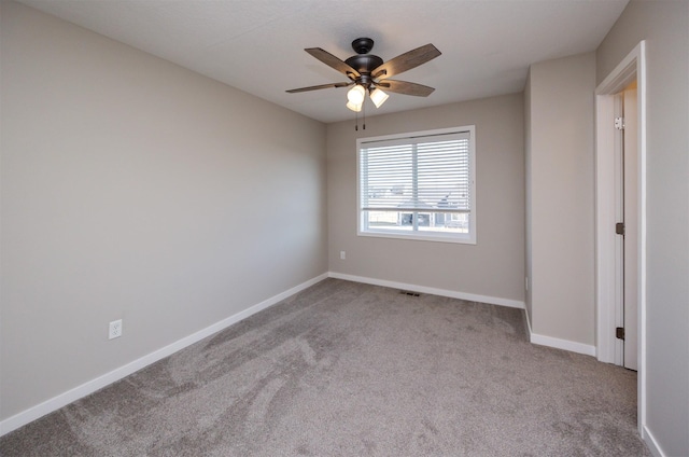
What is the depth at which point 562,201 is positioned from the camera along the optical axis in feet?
8.36

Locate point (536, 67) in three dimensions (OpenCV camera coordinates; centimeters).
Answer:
(167, -140, 260)

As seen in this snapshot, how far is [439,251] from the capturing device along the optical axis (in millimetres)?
4039

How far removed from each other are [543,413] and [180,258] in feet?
9.67

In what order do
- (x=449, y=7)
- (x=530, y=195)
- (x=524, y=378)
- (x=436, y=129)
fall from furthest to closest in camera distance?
(x=436, y=129) > (x=530, y=195) > (x=524, y=378) > (x=449, y=7)

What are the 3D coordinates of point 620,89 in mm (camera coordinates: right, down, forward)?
(1971, -987, 2139)

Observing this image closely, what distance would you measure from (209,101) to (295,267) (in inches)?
89.3

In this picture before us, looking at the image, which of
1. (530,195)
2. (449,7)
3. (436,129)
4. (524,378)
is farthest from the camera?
(436,129)

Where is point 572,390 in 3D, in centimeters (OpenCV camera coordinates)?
(155, 110, 204)

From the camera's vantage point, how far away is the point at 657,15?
1490mm

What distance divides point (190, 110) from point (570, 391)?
3711 millimetres

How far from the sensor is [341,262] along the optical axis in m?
4.81

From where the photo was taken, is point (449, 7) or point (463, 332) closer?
point (449, 7)

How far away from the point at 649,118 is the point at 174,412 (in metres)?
3.17

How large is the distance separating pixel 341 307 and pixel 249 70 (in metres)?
2.69

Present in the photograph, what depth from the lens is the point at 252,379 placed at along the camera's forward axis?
2.21 m

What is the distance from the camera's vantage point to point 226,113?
307 cm

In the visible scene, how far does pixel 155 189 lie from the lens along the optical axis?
2.47 meters

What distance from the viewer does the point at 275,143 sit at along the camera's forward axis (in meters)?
3.73

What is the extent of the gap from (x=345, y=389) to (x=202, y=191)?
2.15 m

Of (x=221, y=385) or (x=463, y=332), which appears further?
(x=463, y=332)

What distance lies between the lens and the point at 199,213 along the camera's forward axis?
9.33 ft
